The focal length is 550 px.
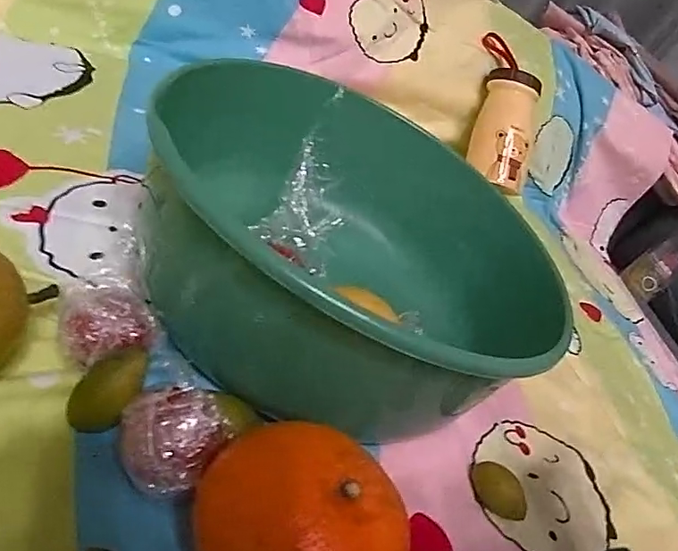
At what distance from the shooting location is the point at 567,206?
0.742 meters

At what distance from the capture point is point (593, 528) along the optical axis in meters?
0.240

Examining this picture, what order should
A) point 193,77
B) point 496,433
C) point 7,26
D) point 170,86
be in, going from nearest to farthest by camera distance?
point 170,86, point 193,77, point 496,433, point 7,26

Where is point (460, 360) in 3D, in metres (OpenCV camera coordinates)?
(0.036, 0.024, 0.157)

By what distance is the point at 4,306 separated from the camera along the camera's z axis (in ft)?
0.465

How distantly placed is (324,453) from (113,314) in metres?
0.084

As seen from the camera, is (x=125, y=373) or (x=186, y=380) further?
(x=186, y=380)

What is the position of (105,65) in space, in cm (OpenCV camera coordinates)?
(-17.6, -16.9, 37.3)

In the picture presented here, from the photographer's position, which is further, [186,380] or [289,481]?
[186,380]

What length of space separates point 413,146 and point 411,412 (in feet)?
0.593

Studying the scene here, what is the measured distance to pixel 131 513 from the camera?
0.145 metres

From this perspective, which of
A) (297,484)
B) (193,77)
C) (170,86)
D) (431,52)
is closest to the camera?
(297,484)

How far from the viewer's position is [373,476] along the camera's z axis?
0.144m

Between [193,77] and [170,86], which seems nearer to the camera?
[170,86]

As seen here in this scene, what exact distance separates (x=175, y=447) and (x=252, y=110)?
0.623ft

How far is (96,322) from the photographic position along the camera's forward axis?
0.166m

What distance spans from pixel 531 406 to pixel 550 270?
8.7 cm

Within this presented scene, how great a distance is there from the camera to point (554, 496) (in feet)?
0.799

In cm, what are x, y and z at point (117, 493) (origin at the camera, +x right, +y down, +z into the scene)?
(-6.9, 6.3, 14.7)

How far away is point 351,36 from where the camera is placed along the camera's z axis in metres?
0.498

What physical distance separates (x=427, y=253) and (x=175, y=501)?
8.48 inches

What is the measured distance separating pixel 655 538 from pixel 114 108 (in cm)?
43.5

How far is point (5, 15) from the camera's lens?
36.8 cm
